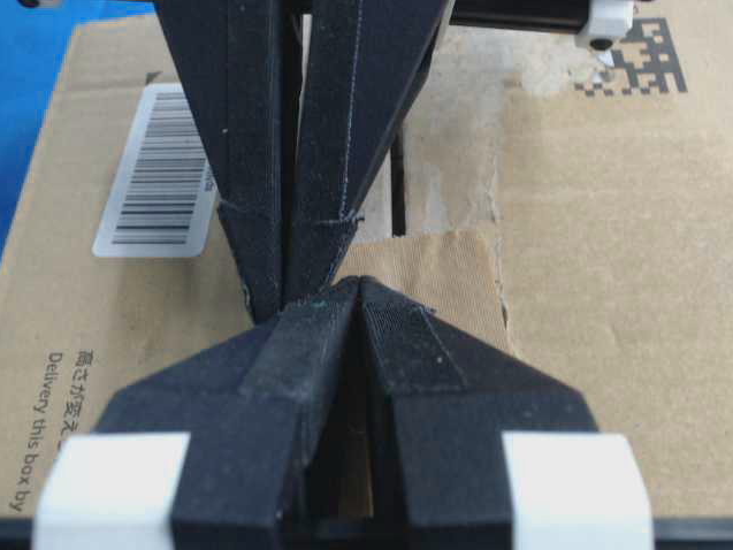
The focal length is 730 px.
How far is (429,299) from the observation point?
0.493 feet

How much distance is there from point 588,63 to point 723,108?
0.03m

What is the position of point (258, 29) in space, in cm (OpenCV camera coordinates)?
(-1.7, -3.9, 11.5)

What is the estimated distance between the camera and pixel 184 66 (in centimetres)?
11.8

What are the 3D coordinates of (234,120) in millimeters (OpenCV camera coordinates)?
(-22, -25, 119)

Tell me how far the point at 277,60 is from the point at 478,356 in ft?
0.19

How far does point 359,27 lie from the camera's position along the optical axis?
112 millimetres

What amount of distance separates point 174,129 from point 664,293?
12.2cm

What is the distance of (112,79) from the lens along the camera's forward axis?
0.20 meters

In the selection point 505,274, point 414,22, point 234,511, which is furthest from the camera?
point 505,274

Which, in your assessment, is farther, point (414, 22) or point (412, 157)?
point (412, 157)

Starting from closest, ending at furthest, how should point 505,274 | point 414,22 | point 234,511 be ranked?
point 234,511 < point 414,22 < point 505,274

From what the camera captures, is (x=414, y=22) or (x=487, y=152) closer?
(x=414, y=22)

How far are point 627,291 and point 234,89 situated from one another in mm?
87

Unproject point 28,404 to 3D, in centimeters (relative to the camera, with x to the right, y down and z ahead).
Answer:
(-6.8, 2.6, 14.5)

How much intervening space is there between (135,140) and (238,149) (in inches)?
2.97

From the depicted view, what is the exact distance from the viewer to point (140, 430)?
6.9 centimetres

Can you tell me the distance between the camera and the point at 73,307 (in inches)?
6.18

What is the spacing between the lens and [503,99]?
0.18m

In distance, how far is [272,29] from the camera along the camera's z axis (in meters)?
0.12

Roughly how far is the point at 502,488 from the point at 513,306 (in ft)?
0.29

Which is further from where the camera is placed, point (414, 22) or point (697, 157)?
point (697, 157)

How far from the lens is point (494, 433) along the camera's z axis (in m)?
0.07
